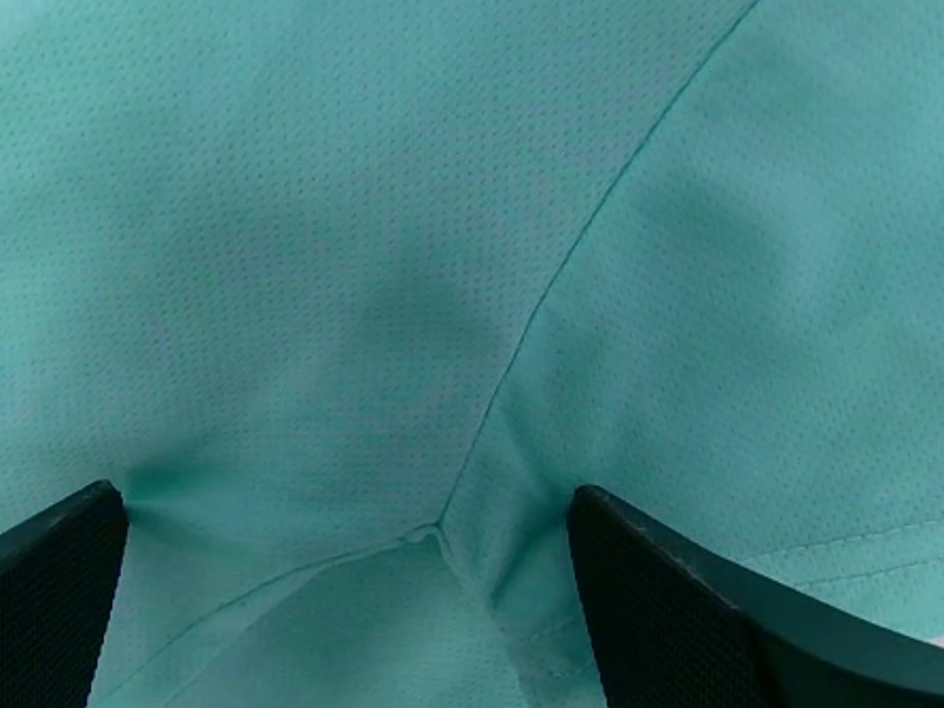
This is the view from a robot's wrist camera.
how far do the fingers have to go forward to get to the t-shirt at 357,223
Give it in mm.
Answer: 21 mm
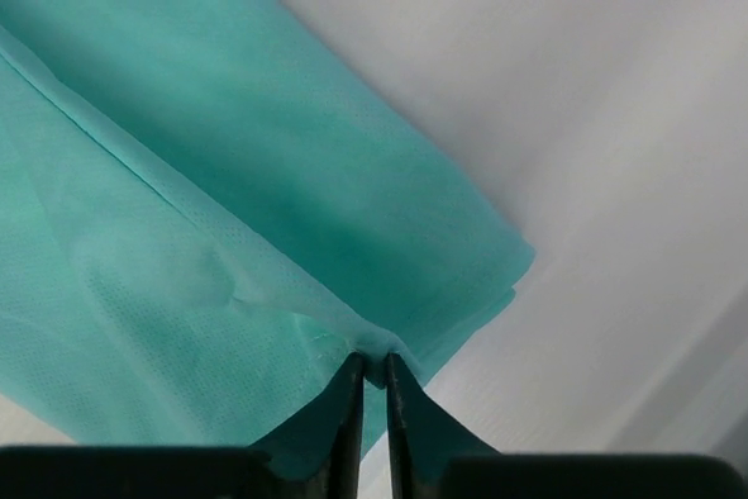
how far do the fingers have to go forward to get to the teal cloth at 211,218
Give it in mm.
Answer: 47 mm
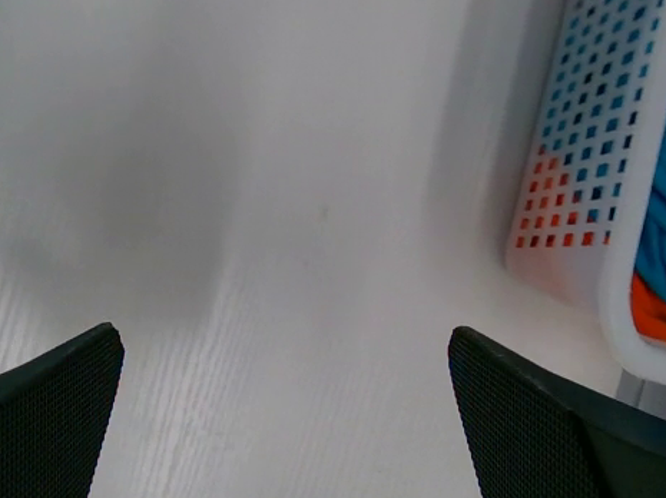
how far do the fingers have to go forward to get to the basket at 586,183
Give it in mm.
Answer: 112 mm
